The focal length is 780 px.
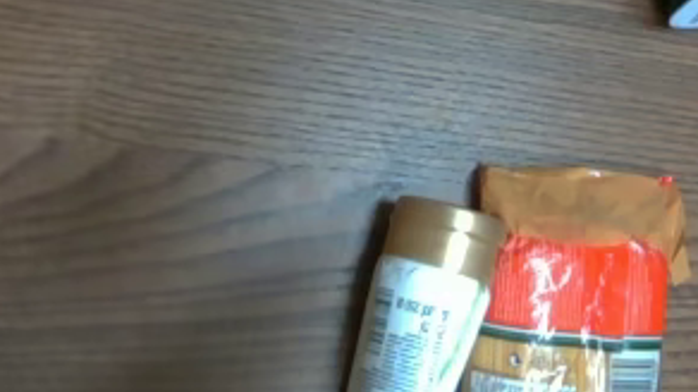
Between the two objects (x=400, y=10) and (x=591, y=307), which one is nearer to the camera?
(x=591, y=307)

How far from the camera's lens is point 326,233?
13.51 inches

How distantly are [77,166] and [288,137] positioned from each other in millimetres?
89

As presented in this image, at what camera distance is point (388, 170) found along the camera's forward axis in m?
0.347

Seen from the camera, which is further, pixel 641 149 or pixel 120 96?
pixel 641 149

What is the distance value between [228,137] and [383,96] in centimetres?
7.1

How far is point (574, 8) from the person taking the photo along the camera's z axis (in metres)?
0.360

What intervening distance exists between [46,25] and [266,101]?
9.8cm

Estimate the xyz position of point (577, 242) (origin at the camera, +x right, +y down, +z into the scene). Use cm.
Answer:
(9.8, 2.0, 32.9)

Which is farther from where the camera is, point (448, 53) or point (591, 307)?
point (448, 53)

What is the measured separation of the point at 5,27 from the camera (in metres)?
0.330

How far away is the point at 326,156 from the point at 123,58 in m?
0.097

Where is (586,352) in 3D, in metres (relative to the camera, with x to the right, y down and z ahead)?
(0.099, 0.065, 0.324)

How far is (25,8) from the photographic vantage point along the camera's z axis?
331 millimetres

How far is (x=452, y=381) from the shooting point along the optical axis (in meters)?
0.303

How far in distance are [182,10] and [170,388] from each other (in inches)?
6.37

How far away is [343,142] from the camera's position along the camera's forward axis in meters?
0.345

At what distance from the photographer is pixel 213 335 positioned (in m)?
0.337

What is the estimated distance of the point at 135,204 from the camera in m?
0.334

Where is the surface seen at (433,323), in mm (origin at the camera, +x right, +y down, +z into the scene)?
(33, 48, 299)

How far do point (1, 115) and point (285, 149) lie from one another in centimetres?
12.0
